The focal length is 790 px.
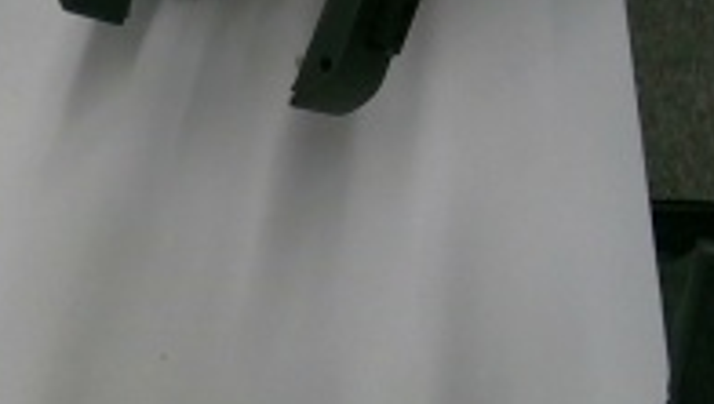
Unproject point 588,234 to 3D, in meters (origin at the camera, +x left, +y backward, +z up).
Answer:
(-0.061, -0.222, -0.009)

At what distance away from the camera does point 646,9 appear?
3.715 ft

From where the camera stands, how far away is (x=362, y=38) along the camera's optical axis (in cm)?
17.6

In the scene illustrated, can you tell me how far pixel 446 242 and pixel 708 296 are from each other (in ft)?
0.42

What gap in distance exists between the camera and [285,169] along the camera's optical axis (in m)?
0.24

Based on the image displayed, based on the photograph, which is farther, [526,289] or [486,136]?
[486,136]

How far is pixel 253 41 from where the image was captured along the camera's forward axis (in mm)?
261

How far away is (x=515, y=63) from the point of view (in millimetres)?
254

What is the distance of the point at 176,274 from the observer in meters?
0.22

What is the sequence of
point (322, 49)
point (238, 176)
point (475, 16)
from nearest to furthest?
point (322, 49), point (238, 176), point (475, 16)

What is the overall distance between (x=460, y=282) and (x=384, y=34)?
0.07 metres

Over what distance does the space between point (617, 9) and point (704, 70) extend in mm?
894

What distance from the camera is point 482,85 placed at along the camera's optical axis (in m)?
0.25

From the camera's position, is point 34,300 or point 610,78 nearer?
point 34,300

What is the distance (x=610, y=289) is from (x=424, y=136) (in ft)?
0.22

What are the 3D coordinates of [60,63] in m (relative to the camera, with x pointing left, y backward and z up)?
(0.101, -0.259, 0.047)

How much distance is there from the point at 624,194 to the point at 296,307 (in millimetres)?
95

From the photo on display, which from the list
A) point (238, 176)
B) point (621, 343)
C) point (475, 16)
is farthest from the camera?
point (475, 16)

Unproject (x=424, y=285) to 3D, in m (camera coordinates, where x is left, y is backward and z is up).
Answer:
(-0.017, -0.215, -0.022)

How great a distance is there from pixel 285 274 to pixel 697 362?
134 millimetres

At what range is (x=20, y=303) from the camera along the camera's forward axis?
214 mm

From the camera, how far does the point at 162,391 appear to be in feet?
0.66

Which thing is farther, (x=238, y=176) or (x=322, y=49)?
(x=238, y=176)
